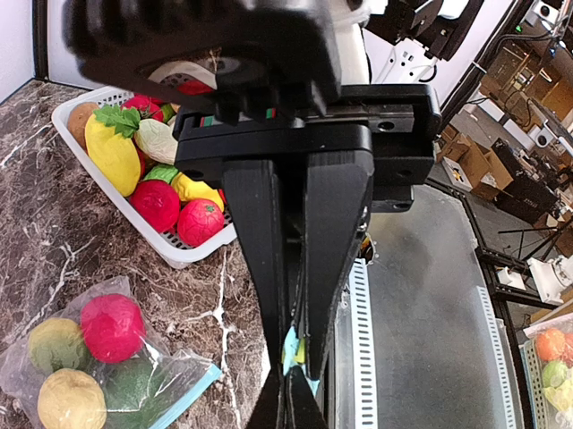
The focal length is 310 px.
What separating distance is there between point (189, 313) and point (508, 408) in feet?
2.12

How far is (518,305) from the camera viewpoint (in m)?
0.63

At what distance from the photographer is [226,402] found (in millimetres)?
315

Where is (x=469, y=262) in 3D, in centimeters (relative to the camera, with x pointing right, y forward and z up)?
(47.3, 65.6, -11.5)

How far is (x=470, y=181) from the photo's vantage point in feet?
9.18

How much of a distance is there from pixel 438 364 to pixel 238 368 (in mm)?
346

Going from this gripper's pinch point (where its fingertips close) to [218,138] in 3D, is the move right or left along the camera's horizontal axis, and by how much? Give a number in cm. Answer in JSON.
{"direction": "left", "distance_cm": 2.4}

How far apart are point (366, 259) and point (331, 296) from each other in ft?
1.54

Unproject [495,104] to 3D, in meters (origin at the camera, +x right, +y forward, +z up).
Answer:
(0.514, 0.570, 0.265)

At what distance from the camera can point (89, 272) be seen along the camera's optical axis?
35.0 cm

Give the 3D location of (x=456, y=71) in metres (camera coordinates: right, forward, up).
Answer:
(0.401, 0.562, 0.326)

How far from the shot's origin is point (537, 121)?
519 millimetres

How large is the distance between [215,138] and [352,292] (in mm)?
429

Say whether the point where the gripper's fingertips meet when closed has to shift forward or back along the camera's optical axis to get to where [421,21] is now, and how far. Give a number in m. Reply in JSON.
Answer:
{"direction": "forward", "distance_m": 0.065}

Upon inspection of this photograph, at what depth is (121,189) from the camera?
1.129 feet

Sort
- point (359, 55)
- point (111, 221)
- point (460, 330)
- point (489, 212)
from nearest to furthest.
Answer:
point (359, 55) < point (111, 221) < point (460, 330) < point (489, 212)

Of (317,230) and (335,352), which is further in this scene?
(335,352)

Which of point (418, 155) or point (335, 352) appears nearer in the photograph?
point (418, 155)

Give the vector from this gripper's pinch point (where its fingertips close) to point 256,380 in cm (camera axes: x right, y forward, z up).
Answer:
(-3.0, 25.2, -15.1)

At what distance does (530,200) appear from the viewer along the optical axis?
2711mm

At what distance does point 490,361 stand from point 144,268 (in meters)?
0.67

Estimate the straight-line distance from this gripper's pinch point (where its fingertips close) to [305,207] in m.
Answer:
0.06

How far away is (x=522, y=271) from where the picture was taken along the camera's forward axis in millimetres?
706

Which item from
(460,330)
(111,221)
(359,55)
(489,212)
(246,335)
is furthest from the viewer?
(489,212)

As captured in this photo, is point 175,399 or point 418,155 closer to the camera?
point 418,155

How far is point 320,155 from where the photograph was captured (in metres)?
0.09

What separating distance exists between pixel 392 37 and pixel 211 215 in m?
0.30
